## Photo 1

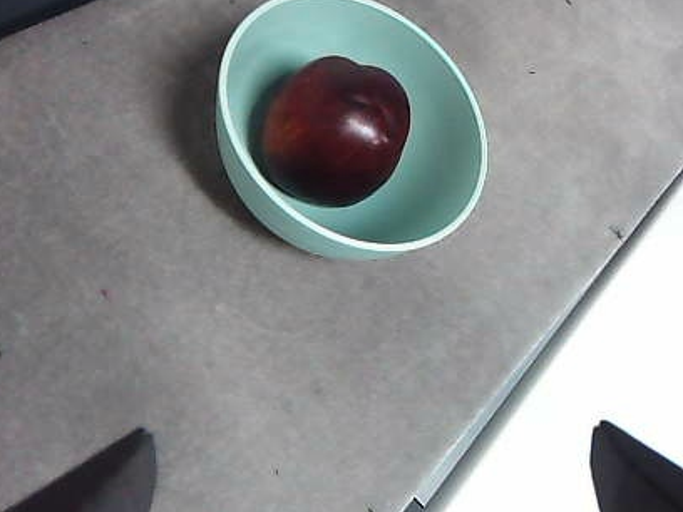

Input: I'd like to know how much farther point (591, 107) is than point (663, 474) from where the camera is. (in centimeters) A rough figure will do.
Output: ~36cm
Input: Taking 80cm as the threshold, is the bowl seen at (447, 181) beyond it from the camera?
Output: Nope
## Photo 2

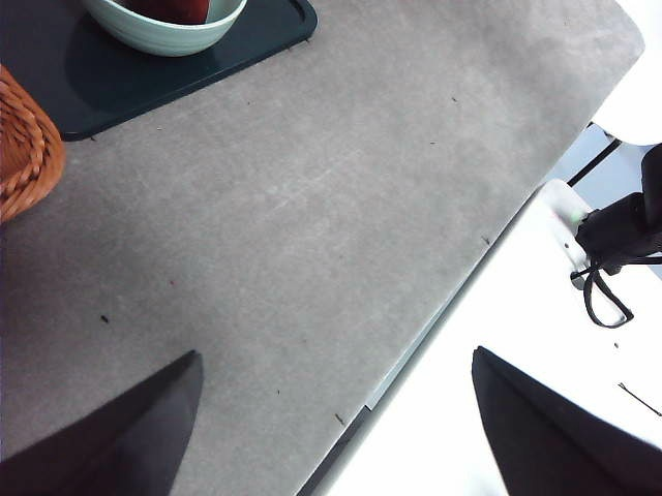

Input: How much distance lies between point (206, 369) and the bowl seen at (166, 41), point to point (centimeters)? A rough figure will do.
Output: ~22cm
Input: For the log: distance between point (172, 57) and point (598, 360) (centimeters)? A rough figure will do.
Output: ~45cm
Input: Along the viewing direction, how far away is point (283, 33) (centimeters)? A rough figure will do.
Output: ~42cm
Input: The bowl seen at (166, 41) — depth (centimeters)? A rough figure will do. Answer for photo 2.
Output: ~32cm
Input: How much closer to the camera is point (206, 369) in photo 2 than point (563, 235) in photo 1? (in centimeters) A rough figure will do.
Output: 12cm
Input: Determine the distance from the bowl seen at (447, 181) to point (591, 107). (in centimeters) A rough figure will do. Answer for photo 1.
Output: ~17cm
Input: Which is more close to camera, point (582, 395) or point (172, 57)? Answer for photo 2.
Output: Point (172, 57)
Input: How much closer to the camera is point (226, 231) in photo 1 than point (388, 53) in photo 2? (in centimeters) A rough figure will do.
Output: 15cm
